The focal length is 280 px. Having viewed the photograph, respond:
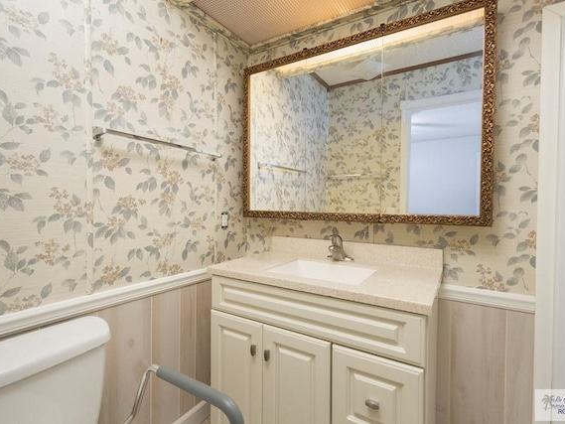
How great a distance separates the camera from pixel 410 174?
128 cm

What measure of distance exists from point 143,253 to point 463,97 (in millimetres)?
1502

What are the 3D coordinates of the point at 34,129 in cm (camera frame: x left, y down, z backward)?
(80, -26, -94)

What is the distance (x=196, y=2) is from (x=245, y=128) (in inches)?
25.0

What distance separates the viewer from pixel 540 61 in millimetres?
1058

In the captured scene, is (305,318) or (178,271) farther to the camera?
(178,271)

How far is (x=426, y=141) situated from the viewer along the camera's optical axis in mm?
1248

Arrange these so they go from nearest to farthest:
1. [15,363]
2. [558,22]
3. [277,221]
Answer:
[15,363] < [558,22] < [277,221]

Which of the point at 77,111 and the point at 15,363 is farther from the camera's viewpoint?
the point at 77,111

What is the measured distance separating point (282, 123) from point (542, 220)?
1.28 metres

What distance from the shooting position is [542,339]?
1.06 metres

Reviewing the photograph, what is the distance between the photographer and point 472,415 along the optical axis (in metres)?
1.18

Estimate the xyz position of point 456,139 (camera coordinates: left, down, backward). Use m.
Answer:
(-0.73, -0.31, -1.18)

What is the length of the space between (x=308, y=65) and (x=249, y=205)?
33.5 inches

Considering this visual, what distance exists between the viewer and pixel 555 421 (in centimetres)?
108

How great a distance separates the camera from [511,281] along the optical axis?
1121 millimetres

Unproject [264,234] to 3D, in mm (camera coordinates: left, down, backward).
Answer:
(109, 143, -1779)

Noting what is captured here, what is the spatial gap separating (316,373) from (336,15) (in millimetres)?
1630

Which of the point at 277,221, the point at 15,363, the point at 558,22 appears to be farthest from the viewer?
the point at 277,221

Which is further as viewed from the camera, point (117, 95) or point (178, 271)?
point (178, 271)

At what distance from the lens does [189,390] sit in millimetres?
798

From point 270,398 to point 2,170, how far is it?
1209 mm

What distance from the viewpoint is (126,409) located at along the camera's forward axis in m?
1.20
